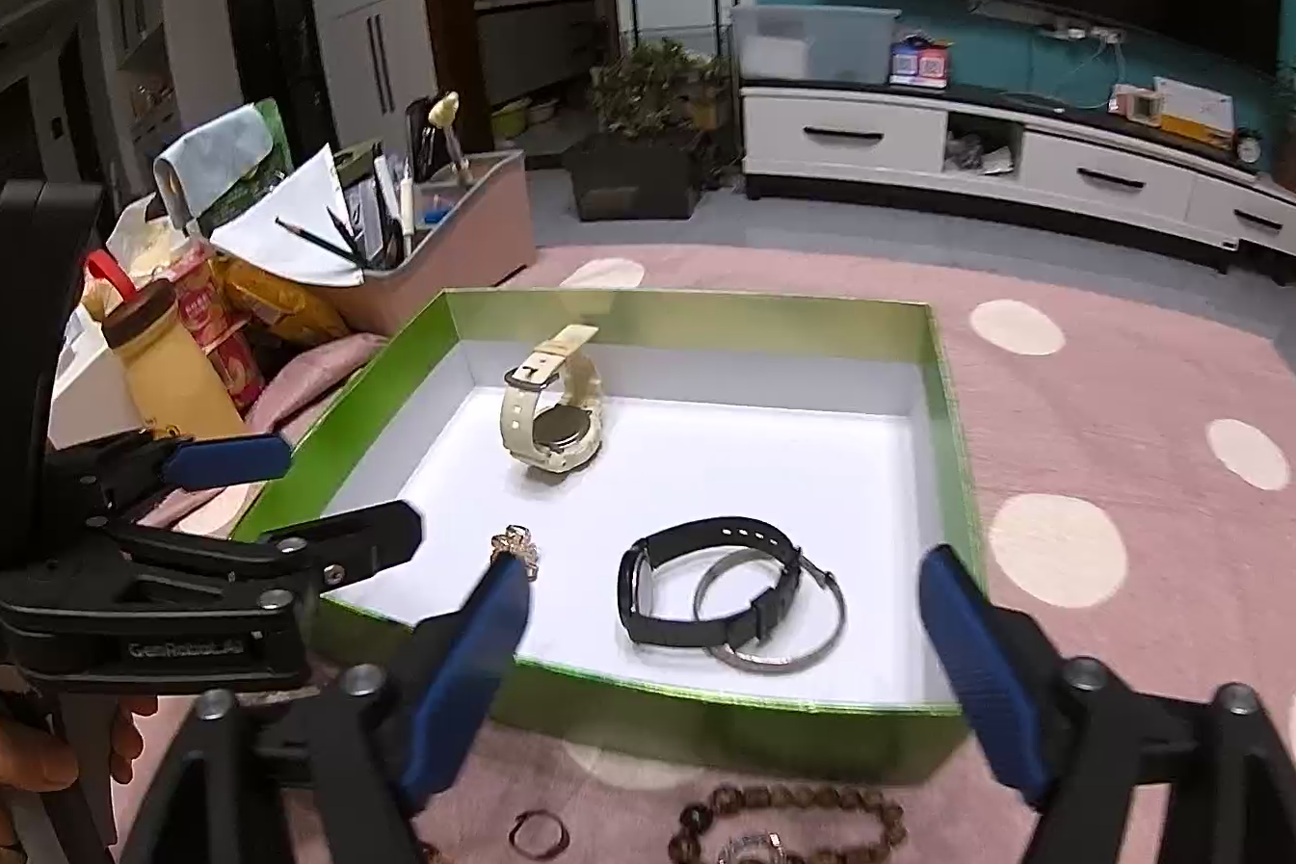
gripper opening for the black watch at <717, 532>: 0.07 metres
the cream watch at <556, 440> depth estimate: 0.30 metres
